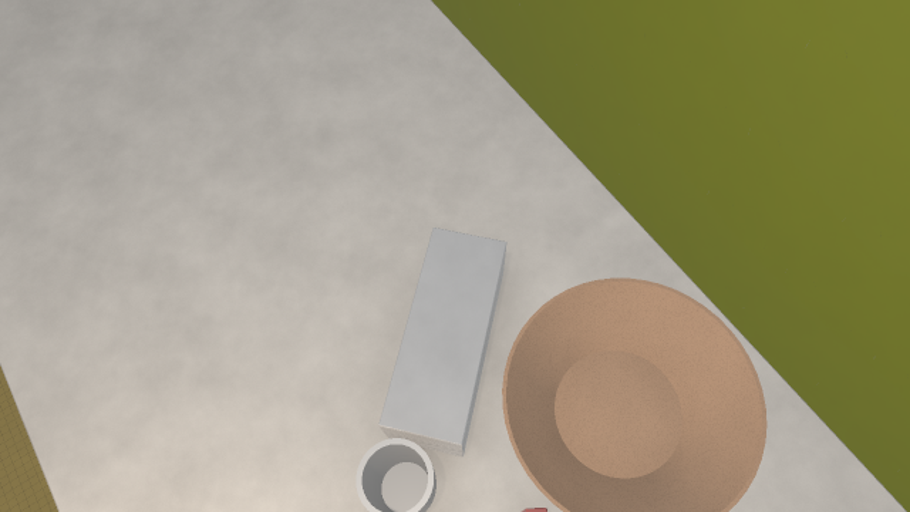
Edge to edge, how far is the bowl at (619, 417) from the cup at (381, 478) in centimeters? 7.1 centimeters
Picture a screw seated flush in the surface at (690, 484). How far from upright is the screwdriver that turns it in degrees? 50°
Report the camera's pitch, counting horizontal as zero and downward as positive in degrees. 66°
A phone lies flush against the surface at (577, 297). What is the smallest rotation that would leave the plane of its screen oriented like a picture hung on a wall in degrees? 37°
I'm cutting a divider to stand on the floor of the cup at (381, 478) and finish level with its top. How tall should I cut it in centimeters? 9.5 centimeters
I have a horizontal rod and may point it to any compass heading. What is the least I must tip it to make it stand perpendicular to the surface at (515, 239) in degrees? 90°
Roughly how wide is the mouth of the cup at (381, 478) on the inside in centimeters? 5.4 centimeters
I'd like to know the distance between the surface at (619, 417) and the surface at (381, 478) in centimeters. 23.8 centimeters
